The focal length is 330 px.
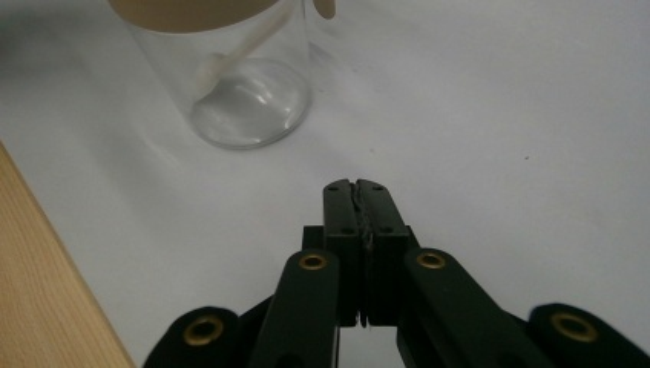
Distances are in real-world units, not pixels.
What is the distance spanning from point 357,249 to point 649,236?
0.16 metres

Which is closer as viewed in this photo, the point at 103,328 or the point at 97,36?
the point at 103,328

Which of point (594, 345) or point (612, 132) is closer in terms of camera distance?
point (594, 345)

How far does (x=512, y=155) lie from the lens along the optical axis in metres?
0.18

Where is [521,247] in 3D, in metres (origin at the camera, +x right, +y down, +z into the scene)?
(0.092, 0.030, 0.154)

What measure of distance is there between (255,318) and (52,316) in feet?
0.47

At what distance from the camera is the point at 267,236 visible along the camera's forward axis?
162mm

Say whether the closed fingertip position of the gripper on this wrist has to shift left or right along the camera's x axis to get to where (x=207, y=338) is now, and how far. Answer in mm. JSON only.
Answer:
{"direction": "left", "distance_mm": 28}

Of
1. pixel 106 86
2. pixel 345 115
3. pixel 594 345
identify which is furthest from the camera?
pixel 106 86

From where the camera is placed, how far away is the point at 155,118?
0.20 metres

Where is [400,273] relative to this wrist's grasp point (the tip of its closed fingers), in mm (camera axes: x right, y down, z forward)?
(7, 12, -42)

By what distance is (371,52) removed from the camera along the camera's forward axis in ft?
0.73

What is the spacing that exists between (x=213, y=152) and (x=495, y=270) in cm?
15.5

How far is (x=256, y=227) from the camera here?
0.540 feet

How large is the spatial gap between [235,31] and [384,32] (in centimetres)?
13.9

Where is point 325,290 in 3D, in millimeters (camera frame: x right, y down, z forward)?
(0, 20, 62)

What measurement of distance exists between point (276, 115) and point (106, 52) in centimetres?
15.1

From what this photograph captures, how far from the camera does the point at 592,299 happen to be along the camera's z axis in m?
0.14

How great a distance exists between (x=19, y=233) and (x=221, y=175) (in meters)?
0.11

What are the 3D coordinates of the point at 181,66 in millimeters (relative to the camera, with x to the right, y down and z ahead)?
(-59, -48, 136)

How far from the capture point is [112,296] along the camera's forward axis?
15.1cm

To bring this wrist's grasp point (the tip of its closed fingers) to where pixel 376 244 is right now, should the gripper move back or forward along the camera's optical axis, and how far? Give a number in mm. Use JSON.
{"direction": "back", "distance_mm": 37}

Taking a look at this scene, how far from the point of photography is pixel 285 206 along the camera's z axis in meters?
0.17

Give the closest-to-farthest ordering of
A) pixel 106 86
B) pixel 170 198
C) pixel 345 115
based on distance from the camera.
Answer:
1. pixel 170 198
2. pixel 345 115
3. pixel 106 86

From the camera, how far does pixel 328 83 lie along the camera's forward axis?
8.23 inches

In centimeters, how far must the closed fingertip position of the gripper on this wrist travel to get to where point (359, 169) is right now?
6.8

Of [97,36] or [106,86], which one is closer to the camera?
[106,86]
